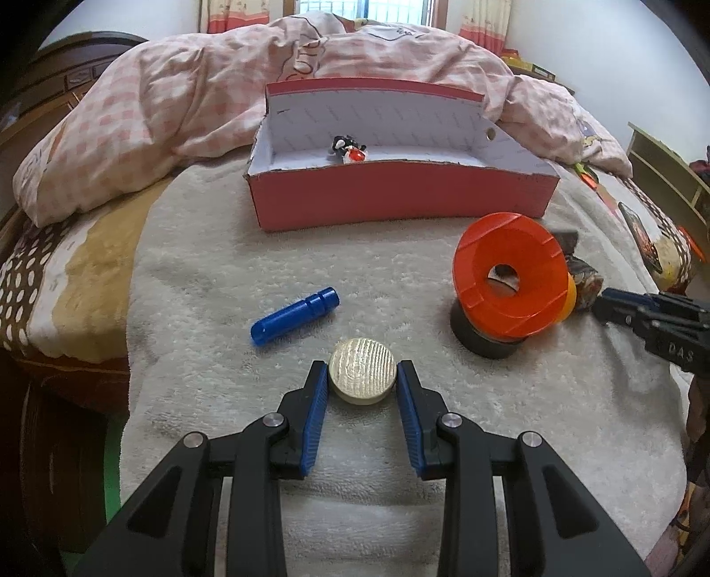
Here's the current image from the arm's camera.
Which has the lower depth value, the round disc at [363, 371] or the red box at [400, 195]?
(a) the red box
(b) the round disc
(b)
What distance is there between the red box at [400, 195] and the round disc at [363, 371]?
(a) 0.133 m
(b) 0.402 m
(c) 0.278 m
(d) 0.193 m
(a)
closer one? point [453, 84] / point [410, 303]
(a) point [410, 303]
(b) point [453, 84]
(a)
How far from point [343, 197] is point [390, 68]?
(a) 0.281 m
(b) 0.566 m
(a)
i need the depth for point [343, 197]
(a) 0.091 m
(b) 0.129 m
(c) 0.065 m
(d) 0.182 m
(d)
Which sits in front relative to the camera, point [188, 247] or point [390, 68]?
(a) point [188, 247]
(b) point [390, 68]
(a)
Tell me the distance from the camera to point [185, 256].
(a) 0.168 m
(b) 0.260 m
(a)
